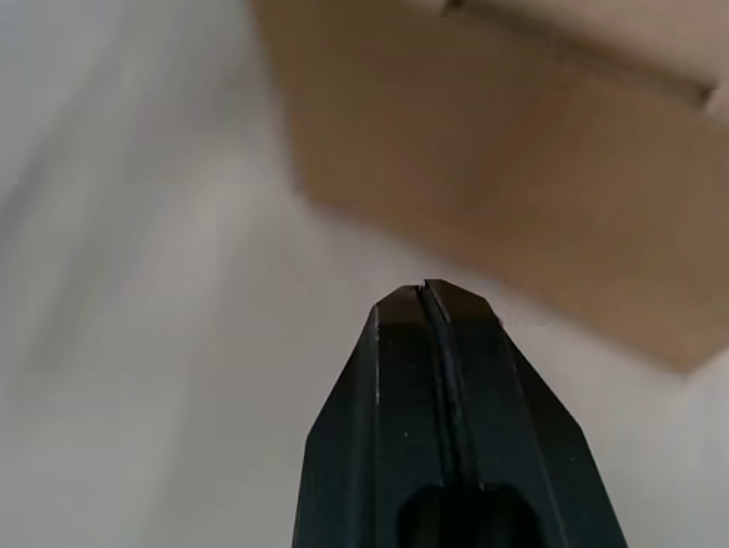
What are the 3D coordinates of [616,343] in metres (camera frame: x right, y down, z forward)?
(0.052, 0.014, 0.120)

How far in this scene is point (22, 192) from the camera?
14.3 centimetres

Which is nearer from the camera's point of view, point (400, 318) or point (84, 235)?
point (400, 318)

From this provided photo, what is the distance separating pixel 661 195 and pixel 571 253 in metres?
0.023

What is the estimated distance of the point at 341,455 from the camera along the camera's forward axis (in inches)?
2.40

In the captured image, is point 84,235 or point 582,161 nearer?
point 582,161

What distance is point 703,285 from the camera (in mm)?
95

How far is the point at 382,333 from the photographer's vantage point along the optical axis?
0.237 ft

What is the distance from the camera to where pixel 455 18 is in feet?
0.248

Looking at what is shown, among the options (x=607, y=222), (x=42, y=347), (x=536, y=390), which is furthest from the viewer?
(x=42, y=347)

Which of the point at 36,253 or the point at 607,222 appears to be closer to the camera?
the point at 607,222

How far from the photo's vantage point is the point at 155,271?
0.132m

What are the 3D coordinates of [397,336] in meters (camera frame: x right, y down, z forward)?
(0.004, 0.008, 0.072)

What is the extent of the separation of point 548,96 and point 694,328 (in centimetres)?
5.6

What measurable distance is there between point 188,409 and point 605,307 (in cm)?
8.4

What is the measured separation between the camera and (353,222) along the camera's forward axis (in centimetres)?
13.4

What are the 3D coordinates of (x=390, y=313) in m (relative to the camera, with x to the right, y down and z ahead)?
(0.003, 0.005, 0.077)

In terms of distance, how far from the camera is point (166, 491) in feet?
0.352

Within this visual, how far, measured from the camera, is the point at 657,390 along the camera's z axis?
4.49 inches

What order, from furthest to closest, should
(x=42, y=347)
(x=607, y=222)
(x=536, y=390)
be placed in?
(x=42, y=347), (x=607, y=222), (x=536, y=390)

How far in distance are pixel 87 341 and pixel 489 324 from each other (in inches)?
3.51

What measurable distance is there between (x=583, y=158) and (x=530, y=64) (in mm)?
17

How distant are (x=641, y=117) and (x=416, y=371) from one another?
0.045 m
